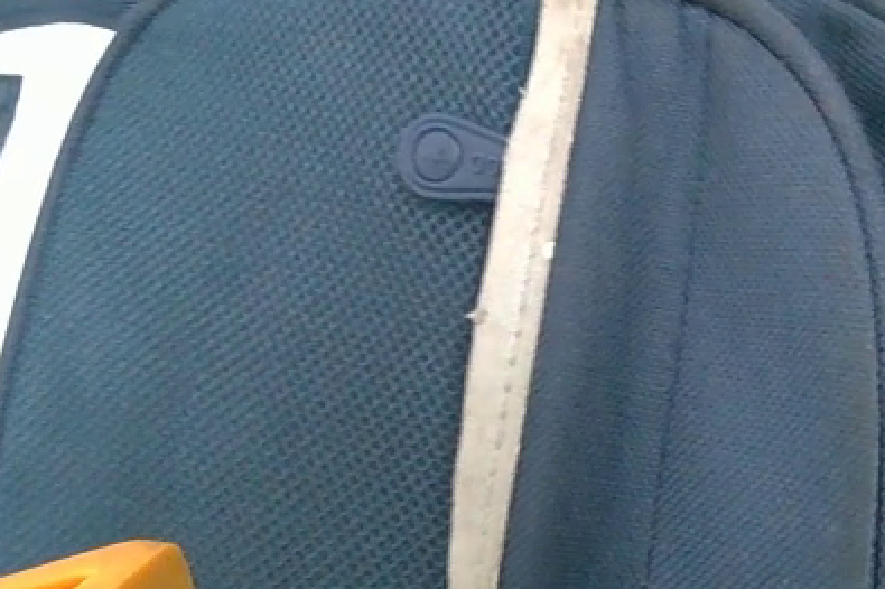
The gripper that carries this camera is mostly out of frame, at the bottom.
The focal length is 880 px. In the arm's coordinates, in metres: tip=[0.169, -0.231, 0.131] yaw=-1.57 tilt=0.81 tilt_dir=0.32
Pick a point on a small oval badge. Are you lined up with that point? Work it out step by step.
Small oval badge: at (444, 155)
Where the gripper would land if lowered straight down: (625, 573)
Gap right in the image ≈ -0.021 m
Gap up in the image ≈ 0.053 m
Image right, in the arm's axes = (cos(yaw), sin(yaw)) = (cos(-1.57), sin(-1.57)) = (0.001, -1.000)
Image up, in the arm's axes = (-sin(yaw), cos(yaw)) = (1.000, 0.001)
Move = gap right * image right + gap up * image up = -0.021 * (0.001, -1.000) + 0.053 * (1.000, 0.001) = (0.053, 0.021) m
New position = tip + move = (0.169, -0.231) + (0.053, 0.021) = (0.222, -0.210) m
Length of the move = sqrt(0.053^2 + 0.021^2) = 0.057 m
Lined up (within 0.02 m)? 0.057 >= 0.02, so no
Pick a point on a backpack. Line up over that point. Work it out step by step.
Backpack: at (749, 390)
Where the gripper would land if lowered straight down: (625, 573)
Gap right in the image ≈ 0.016 m
Gap up in the image ≈ 0.021 m
Image right, in the arm's axes = (cos(yaw), sin(yaw)) = (cos(-1.57), sin(-1.57)) = (0.001, -1.000)
Image up, in the arm's axes = (-sin(yaw), cos(yaw)) = (1.000, 0.001)
Move = gap right * image right + gap up * image up = 0.016 * (0.001, -1.000) + 0.021 * (1.000, 0.001) = (0.021, -0.016) m
New position = tip + move = (0.169, -0.231) + (0.021, -0.016) = (0.190, -0.247) m
Length of the move = sqrt(0.021^2 + (-0.016)^2) = 0.026 m
Lined up before the move (within 0.02 m)? 0.026 >= 0.02, so no
